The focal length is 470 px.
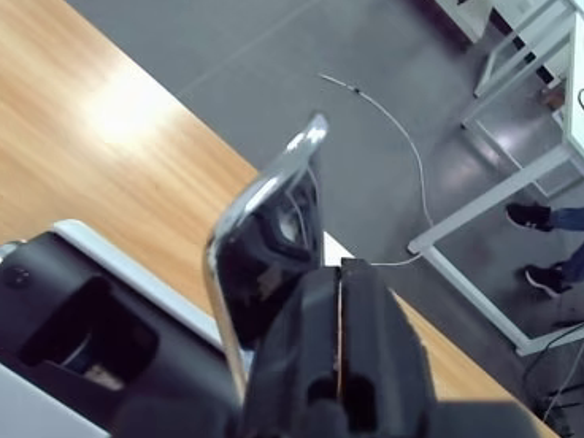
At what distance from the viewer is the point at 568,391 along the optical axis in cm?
191.9

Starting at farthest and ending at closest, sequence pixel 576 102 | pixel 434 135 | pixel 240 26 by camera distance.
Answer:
pixel 434 135
pixel 240 26
pixel 576 102

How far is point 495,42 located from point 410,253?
2707 mm

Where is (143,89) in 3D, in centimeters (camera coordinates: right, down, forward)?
(-15.7, -13.5, 54.0)

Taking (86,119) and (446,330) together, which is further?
(446,330)

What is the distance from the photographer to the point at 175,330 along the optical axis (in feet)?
0.596

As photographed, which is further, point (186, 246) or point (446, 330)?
point (446, 330)

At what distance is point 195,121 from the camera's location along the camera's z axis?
0.559 m

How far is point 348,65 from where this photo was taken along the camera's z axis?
7.794 feet

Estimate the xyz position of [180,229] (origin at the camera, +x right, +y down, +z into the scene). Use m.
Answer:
(-0.108, 0.011, 0.470)

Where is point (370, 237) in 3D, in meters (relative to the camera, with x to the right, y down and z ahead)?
(0.302, 0.070, 1.812)

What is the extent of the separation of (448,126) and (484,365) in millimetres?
1403

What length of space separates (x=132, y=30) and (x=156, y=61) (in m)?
0.125

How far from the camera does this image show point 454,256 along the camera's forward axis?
2.059 metres

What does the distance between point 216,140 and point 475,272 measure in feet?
5.917

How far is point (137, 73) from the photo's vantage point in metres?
0.547

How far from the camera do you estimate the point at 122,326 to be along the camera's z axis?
0.179 m

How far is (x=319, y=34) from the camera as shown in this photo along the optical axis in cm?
236.6

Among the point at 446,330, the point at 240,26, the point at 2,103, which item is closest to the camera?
the point at 2,103

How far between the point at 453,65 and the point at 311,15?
1184 mm

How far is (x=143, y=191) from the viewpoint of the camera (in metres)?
0.471

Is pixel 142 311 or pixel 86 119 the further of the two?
pixel 86 119

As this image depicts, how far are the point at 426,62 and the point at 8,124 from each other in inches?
110.81
